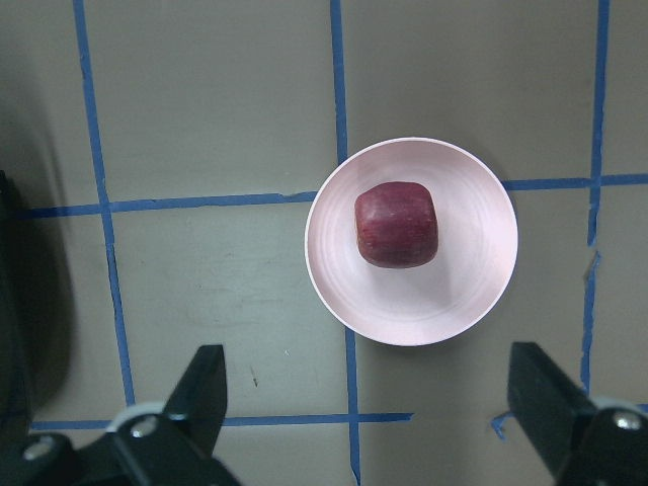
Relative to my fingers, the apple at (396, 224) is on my right.
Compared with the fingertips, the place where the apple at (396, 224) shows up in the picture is higher.
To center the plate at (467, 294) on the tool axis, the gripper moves 0.113 meters to the right and 0.075 meters down.
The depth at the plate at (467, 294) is 0.462 meters.
